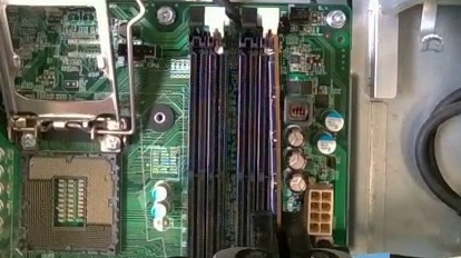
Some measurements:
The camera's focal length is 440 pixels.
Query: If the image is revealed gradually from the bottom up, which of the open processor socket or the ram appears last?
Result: The ram
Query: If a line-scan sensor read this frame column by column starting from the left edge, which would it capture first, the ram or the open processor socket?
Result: The open processor socket
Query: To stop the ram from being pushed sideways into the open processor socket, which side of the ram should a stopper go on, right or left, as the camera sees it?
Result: Left
